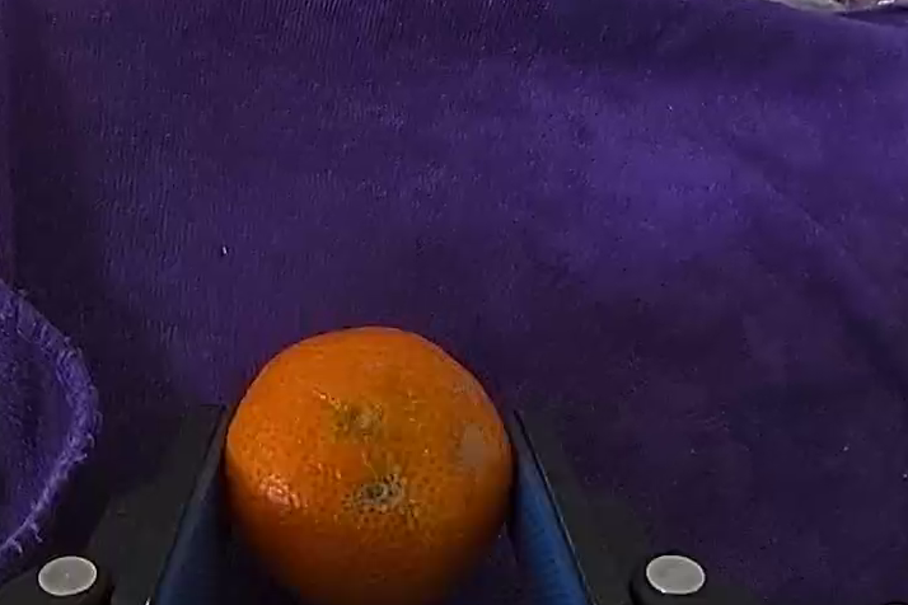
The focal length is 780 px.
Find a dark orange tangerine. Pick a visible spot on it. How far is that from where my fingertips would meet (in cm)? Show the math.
Where the fingertips would meet: at (365, 433), depth ≈ 13.1 cm
Dark orange tangerine: at (366, 468), depth ≈ 9.5 cm
Forward = object depth - fingertip depth = 9.5 - 13.1 = -3.6 cm
Right of the fingertips ≈ 0.0 cm
Down from the fingertips ≈ -0.5 cm
Distance = sqrt(forward^2 + right^2 + down^2) = sqrt((-3.6)^2 + 0.0^2 + (-0.5)^2) = 3.6 cm
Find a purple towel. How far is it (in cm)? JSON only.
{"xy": [510, 135], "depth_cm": 19.9}
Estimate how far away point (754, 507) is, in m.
0.14
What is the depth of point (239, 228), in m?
0.16
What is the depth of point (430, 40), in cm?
19.7
